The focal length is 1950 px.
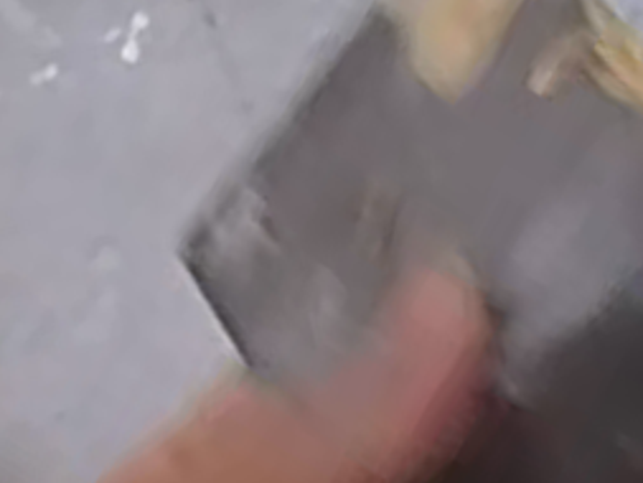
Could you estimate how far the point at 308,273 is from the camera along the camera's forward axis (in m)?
0.284

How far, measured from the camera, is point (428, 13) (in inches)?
11.26

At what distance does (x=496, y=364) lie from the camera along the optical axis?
0.250m

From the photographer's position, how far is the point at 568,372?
241 millimetres

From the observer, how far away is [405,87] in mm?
284

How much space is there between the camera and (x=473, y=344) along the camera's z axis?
250mm
